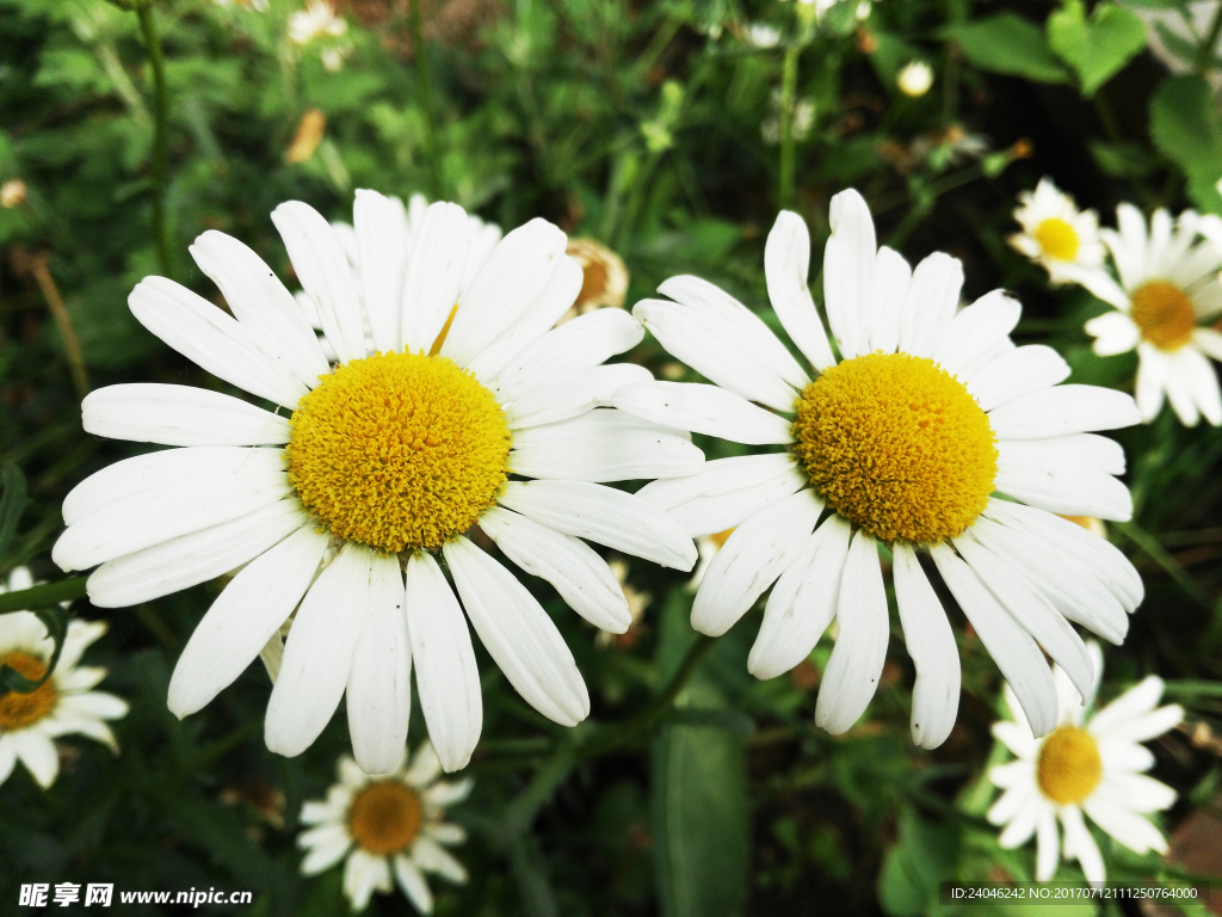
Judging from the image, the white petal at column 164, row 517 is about 0.9 in long.
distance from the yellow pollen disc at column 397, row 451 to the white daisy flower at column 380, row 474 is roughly 0.1 in
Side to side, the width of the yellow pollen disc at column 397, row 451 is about 0.8 in.
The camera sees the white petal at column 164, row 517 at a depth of 3.1 in.
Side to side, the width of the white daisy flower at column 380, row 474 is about 2.2 in.
